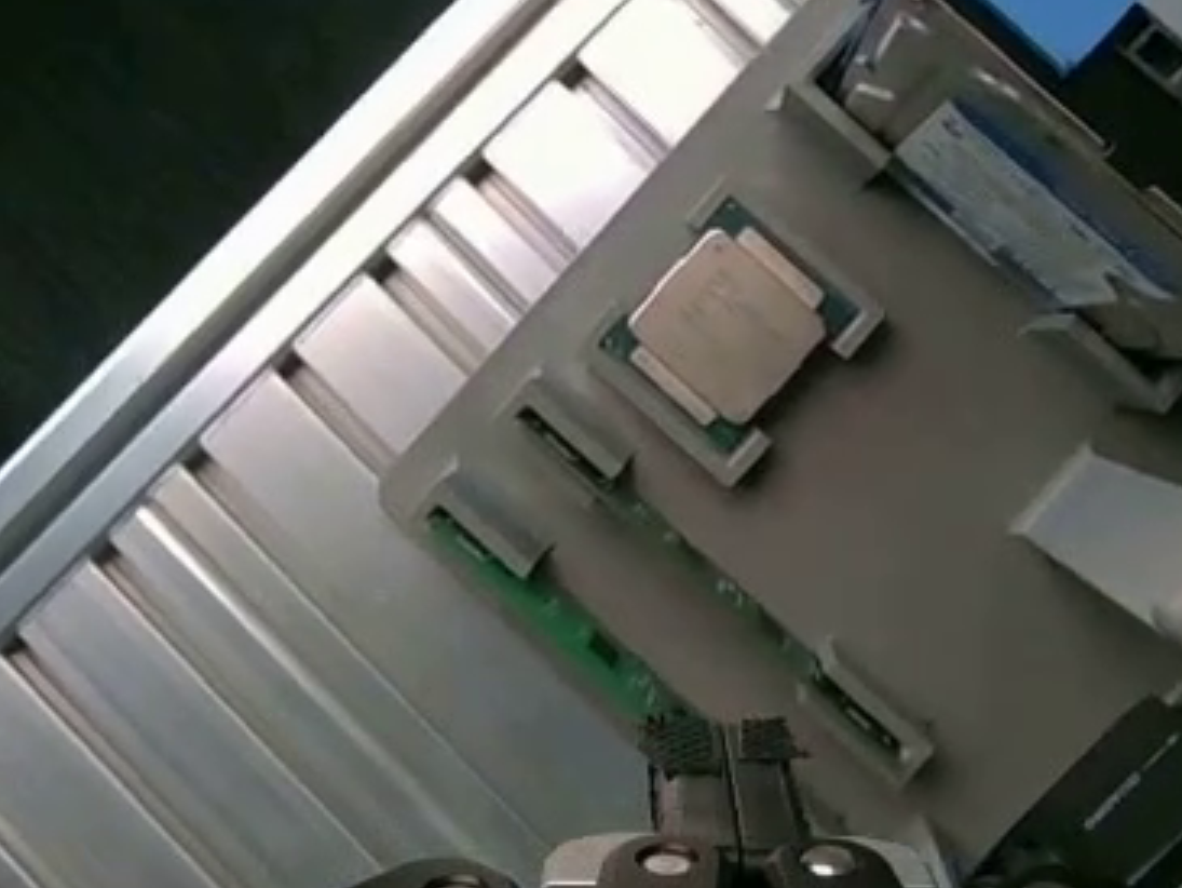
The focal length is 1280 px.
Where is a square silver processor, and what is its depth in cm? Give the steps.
Pixel: (733, 319)
Edge pixels: (669, 393), (785, 262)
Size in the image = √((785 − 669)² + (393 − 262)²) = 175 px
Physical size ≈ 4.8 cm
Depth = focal length × physical size ÷ size in the image = 1280 × 4.8 ÷ 175 = 35.1 cm
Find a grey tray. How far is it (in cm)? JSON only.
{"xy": [921, 497], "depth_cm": 35.7}
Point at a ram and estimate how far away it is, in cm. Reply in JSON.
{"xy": [603, 630], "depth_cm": 35.7}
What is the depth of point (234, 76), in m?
1.249
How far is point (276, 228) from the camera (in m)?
0.377
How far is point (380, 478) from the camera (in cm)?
37.0
